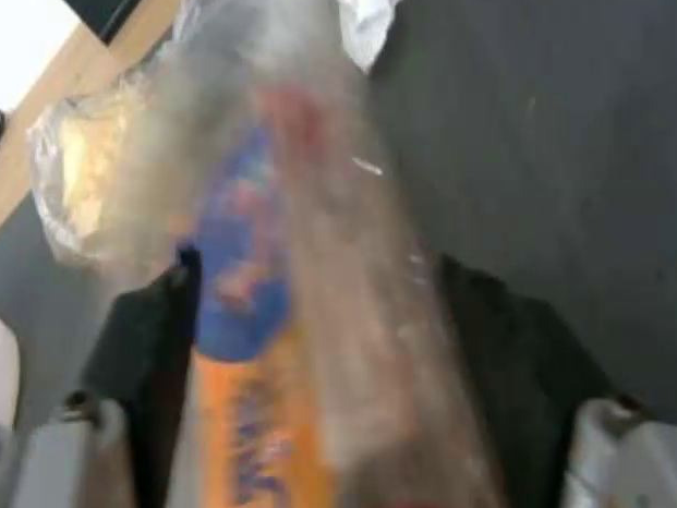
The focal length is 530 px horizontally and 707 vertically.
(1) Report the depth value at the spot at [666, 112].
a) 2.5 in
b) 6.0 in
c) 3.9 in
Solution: b) 6.0 in
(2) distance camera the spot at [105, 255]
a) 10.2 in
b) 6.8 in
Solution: a) 10.2 in
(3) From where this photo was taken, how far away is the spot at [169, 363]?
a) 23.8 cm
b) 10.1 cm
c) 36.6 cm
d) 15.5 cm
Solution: b) 10.1 cm
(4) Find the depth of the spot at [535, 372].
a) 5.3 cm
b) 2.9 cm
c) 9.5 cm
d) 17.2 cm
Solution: c) 9.5 cm
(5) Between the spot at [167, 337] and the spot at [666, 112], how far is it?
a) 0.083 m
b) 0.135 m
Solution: b) 0.135 m
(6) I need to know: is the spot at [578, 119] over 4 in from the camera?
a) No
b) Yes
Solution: b) Yes
